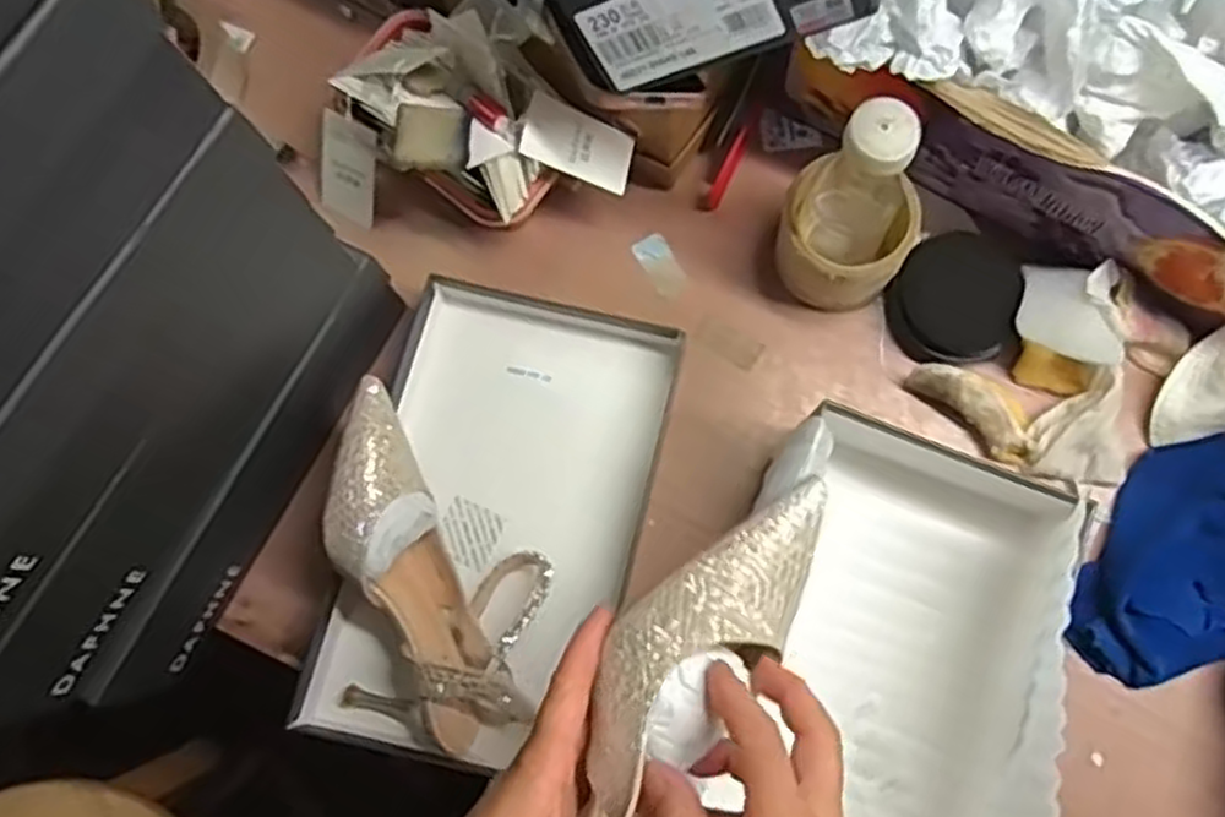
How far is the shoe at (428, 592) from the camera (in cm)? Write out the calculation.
Opposite edges: (353, 398), (530, 718)
True size across the view ≈ 22.8 cm
Size in pixels = √((530 - 353)² + (718 - 398)²) = 366 px
Focal length ≈ 910 px
Depth = focal length · true size / size in pixels = 910 · 22.8 / 366 = 56.7 cm
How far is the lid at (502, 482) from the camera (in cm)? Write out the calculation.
Opposite edges: (546, 301), (428, 755)
True size across the view ≈ 31.5 cm
Size in pixels = √((546 - 428)² + (755 - 301)²) = 469 px
Depth = focal length · true size / size in pixels = 910 · 31.5 / 469 = 61.1 cm
